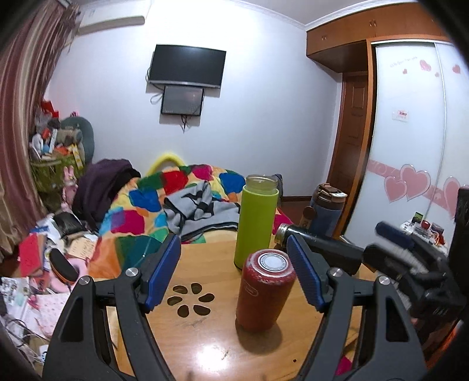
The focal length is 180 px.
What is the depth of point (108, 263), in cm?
41.8
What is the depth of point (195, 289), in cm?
27.1
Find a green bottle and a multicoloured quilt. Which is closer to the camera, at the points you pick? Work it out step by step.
Green bottle: pixel (259, 196), depth ≈ 27.9 cm
Multicoloured quilt: pixel (135, 216), depth ≈ 64.1 cm
Comparison: 27.9 < 64.1
Closer to the camera: green bottle
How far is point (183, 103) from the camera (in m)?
1.58
